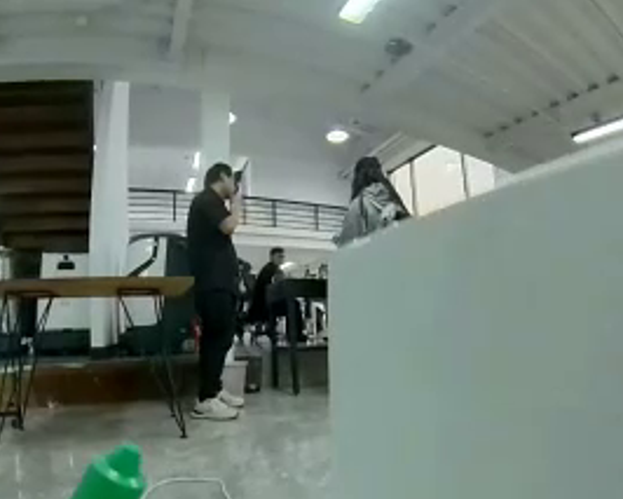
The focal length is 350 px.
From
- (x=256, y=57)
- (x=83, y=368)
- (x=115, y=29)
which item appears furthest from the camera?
(x=256, y=57)

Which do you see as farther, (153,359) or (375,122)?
(375,122)

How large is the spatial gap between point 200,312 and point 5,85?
9.730ft

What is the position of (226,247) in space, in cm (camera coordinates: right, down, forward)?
(-50.7, -2.3, 210.3)

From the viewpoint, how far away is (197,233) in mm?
2099

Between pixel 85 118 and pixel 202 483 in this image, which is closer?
pixel 202 483

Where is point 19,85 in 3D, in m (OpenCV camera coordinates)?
(-2.588, -1.655, 2.672)

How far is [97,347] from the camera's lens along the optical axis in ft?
7.959

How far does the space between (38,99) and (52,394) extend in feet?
8.918

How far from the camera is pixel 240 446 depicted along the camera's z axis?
4.323ft

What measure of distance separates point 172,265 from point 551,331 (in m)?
3.056

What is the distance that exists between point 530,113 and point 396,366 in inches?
186.71

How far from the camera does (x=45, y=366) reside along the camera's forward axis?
1969 millimetres

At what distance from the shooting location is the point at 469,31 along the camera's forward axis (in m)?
2.552

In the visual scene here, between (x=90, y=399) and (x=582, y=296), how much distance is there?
2734 millimetres

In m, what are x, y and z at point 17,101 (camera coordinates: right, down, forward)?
(-2.710, -1.557, 2.783)

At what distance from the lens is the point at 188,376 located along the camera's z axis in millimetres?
2393

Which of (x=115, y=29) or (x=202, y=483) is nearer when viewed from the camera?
(x=202, y=483)

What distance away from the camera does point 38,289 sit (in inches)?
50.54

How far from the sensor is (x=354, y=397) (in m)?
0.248

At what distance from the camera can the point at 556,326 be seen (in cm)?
12.7

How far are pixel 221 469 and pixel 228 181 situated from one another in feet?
5.868

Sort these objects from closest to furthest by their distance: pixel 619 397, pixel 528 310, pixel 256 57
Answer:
pixel 619 397
pixel 528 310
pixel 256 57
